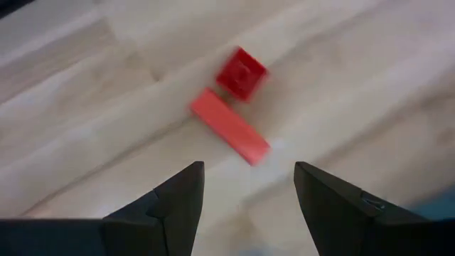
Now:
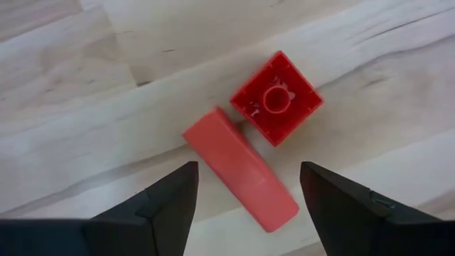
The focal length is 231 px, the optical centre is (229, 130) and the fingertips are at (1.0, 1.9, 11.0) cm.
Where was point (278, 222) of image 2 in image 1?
[257, 158]
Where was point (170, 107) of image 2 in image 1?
[178, 92]
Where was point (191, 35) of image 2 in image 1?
[185, 45]
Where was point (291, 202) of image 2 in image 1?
[263, 142]
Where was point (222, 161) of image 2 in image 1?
[215, 120]
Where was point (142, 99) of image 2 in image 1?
[159, 90]
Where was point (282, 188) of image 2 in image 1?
[257, 135]
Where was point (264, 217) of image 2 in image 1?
[247, 154]
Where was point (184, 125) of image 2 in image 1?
[188, 101]
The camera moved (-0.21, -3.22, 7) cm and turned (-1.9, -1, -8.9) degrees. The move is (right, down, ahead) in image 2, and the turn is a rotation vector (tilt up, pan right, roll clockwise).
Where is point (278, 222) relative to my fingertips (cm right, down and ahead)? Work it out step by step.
Same point in image 1: (257, 158)
Lens distortion: small
Without the rotation = (257, 158) rotated by (1.9, 1, 8.9) degrees = (257, 155)
Parallax in y = 155 - 222 = -67 px
Pixels from centre = 155 - 130 = 25 px
Depth = (focal length · move down - pixels from centre · move ahead) / parallax = (231 · (-3.22) - 25 · 7) / (-67) = (-743.82 - 175) / (-67) = -918.82 / (-67) = 13.7 cm
Right of the camera = (x - centre x) · depth / focal length = (278 - 229) · 13.7 / 231 = 2.9 cm
Down from the camera = (y - centre y) · depth / focal length = (222 - 130) · 13.7 / 231 = 5.5 cm
From the fingertips = (right, down, depth) - fingertips = (2.9, 5.5, 13.7) - (1.0, 1.9, 11.0) = (1.9, 3.6, 2.7) cm
Is that point where the fingertips would close? no
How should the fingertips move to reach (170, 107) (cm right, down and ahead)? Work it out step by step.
Same point in image 1: (178, 92)
Lens distortion: small
Without the rotation = (178, 92) rotated by (1.9, 1, 8.9) degrees = (189, 77)
Parallax in y = 77 - 107 = -30 px
Pixels from centre = 77 - 130 = -53 px
Depth = (focal length · move down - pixels from centre · move ahead) / parallax = (231 · (-3.22) - (-53) · 7) / (-30) = (-743.82 - (-371)) / (-30) = -372.82 / (-30) = 12.4 cm
Right of the camera = (x - centre x) · depth / focal length = (170 - 229) · 12.4 / 231 = -3.2 cm
Down from the camera = (y - centre y) · depth / focal length = (107 - 130) · 12.4 / 231 = -1.2 cm
From the fingertips = (right, down, depth) - fingertips = (-3.2, -1.2, 12.4) - (1.0, 1.9, 11.0) = (-4.2, -3.1, 1.4) cm
Is that point where the fingertips would close? no
